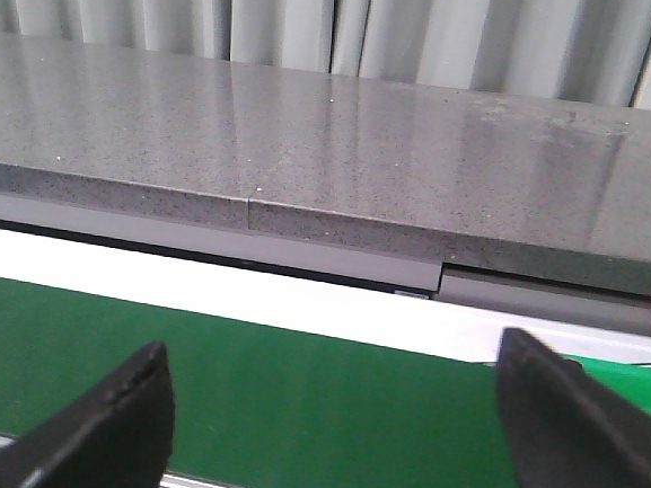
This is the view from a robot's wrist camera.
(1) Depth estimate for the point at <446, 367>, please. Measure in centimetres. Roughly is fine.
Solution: 43 centimetres
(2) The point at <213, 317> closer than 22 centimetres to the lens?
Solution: no
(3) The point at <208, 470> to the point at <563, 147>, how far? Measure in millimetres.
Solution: 714 millimetres
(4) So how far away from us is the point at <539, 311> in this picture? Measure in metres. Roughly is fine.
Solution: 0.62 metres
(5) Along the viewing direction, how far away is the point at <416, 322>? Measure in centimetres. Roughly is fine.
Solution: 59 centimetres
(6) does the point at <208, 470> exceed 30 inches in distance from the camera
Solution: no
